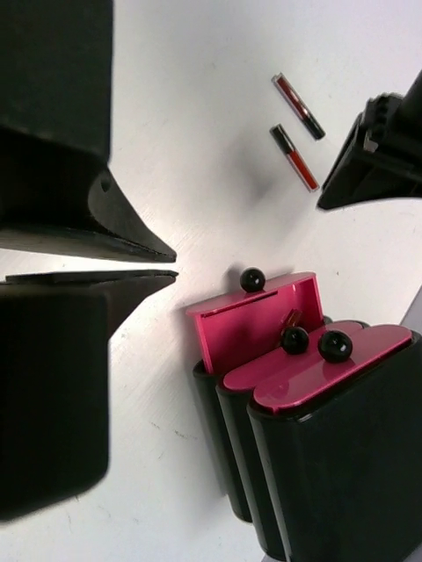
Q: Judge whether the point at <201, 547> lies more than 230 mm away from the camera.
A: Yes.
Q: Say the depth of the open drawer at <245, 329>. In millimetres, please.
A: ~435 mm.
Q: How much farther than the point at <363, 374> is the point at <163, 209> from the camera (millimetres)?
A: ~107 mm.
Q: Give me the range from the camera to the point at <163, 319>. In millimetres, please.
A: ~400 mm.
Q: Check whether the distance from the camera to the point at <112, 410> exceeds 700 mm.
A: No.
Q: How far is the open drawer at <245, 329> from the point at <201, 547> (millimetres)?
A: ~283 mm.
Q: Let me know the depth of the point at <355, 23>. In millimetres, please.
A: ~519 mm.
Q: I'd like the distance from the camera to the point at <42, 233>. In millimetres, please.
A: ~59 mm.
